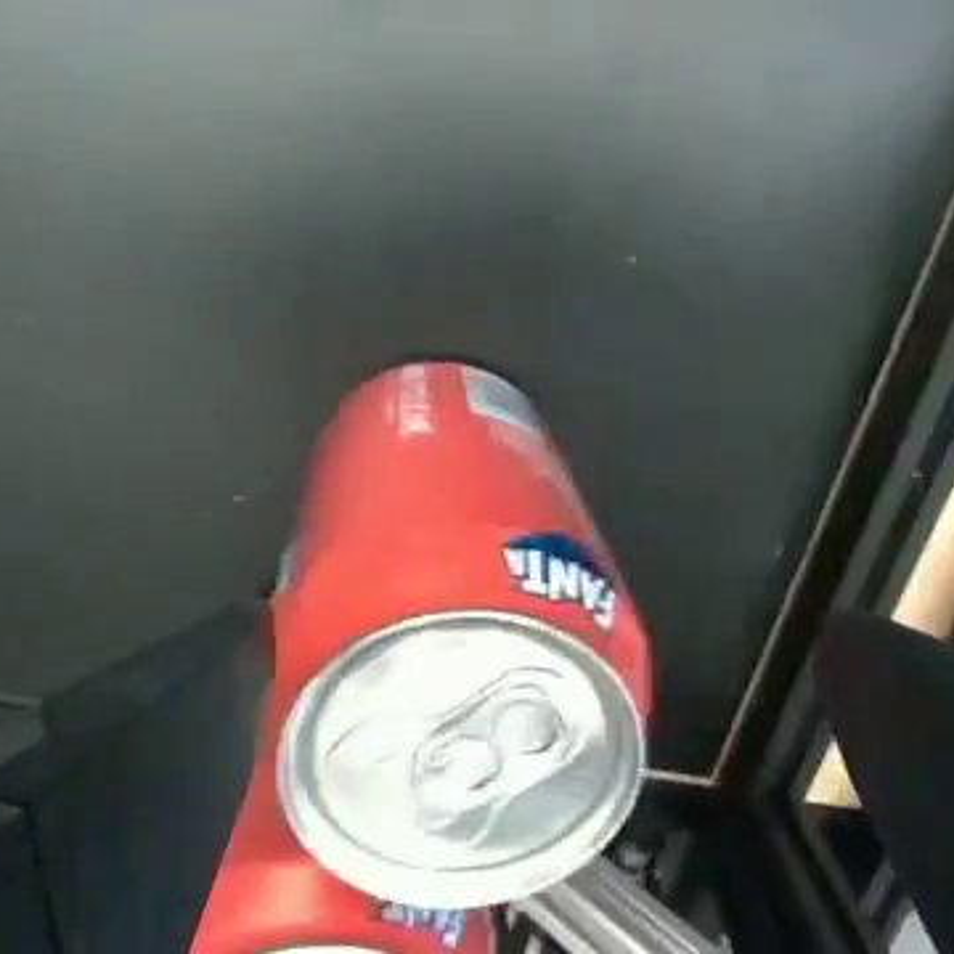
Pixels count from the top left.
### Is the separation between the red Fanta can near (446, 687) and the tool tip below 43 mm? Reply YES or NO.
YES

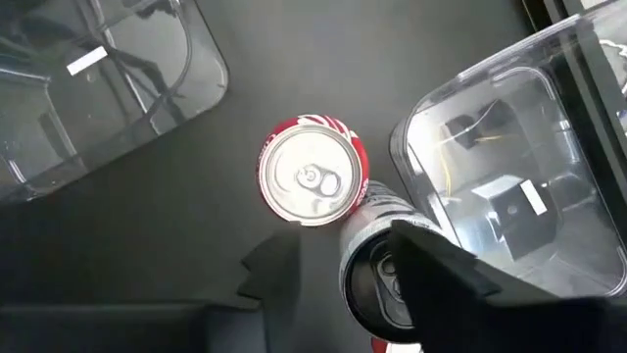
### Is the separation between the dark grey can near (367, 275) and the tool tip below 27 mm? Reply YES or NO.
NO

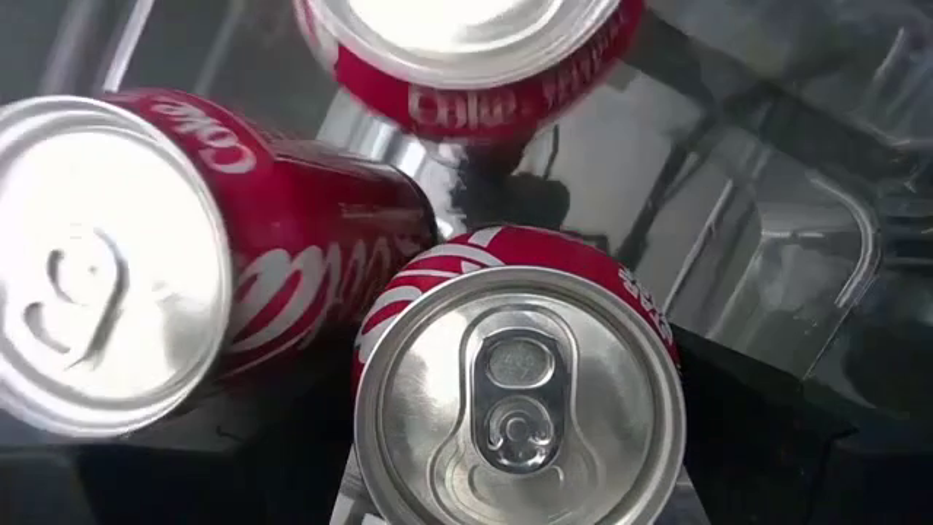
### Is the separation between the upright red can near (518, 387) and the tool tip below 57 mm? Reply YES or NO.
YES

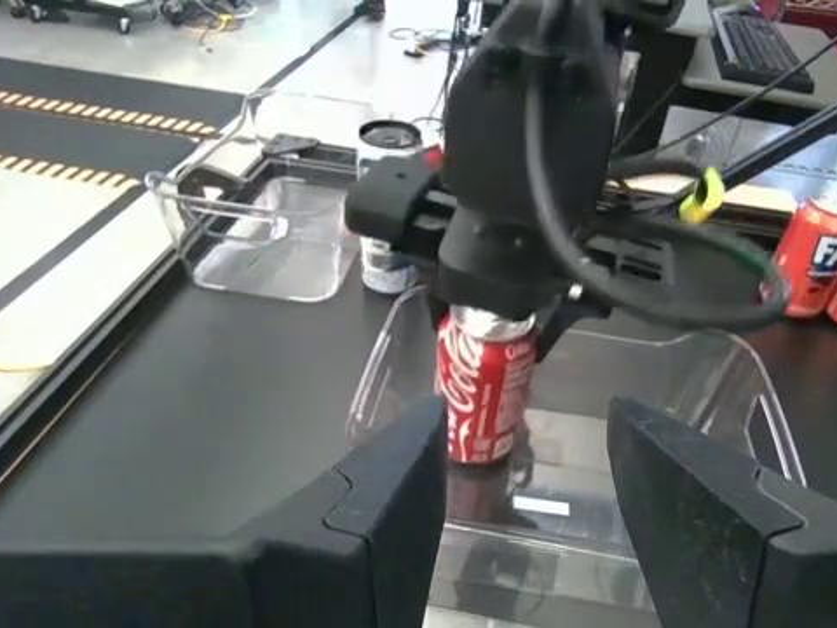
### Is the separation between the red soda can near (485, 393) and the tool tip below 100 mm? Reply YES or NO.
NO

